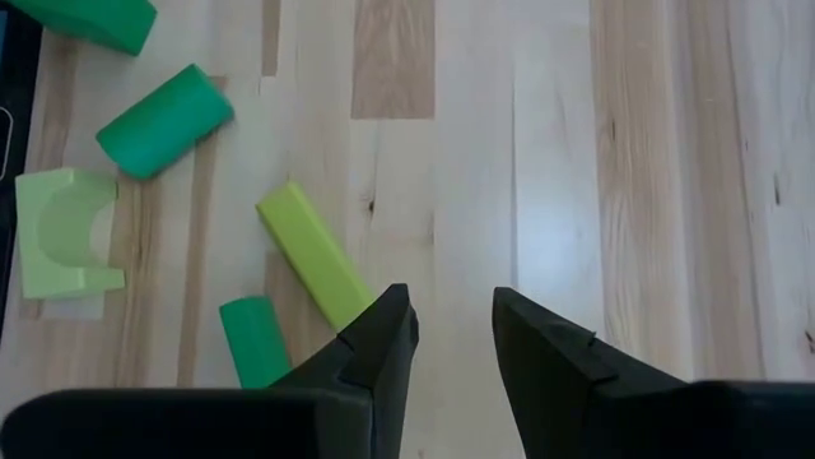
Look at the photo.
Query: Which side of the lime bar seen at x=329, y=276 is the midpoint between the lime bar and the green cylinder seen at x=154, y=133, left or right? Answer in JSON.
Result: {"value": "left"}
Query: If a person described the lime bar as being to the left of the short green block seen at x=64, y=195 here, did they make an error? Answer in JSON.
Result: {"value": "yes"}
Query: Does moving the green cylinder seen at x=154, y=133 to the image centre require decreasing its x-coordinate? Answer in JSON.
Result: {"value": "no"}
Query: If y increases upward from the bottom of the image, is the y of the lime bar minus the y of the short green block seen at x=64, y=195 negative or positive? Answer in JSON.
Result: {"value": "negative"}
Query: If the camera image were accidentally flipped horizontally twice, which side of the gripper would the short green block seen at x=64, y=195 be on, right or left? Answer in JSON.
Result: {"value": "left"}
